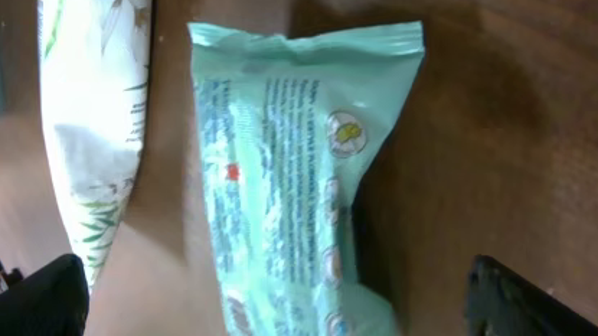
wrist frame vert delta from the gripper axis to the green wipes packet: 0.8 inches up
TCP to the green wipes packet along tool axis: 1.9 inches
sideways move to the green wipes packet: 0.3 inches right
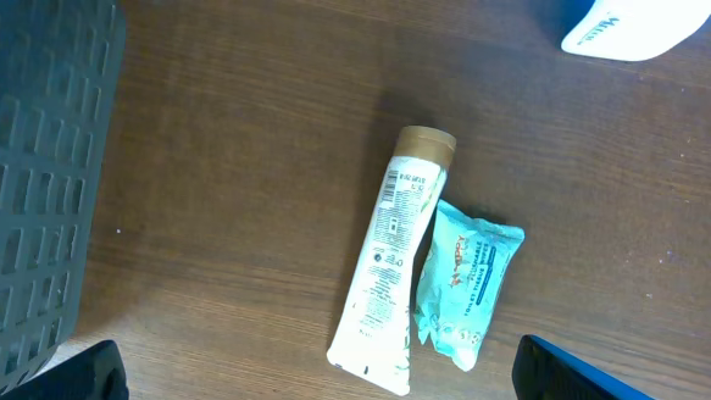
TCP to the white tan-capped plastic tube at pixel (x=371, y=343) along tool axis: 6.9 inches
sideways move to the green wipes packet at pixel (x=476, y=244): 4.9 inches right
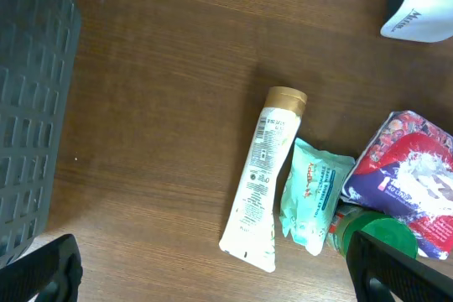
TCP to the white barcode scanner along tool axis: 11.3 inches
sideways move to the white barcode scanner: 9.8 inches right
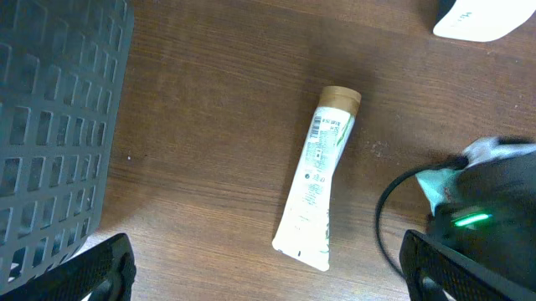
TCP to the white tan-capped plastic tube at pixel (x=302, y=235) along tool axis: 6.9 inches
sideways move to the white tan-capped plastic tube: 1.6 inches right
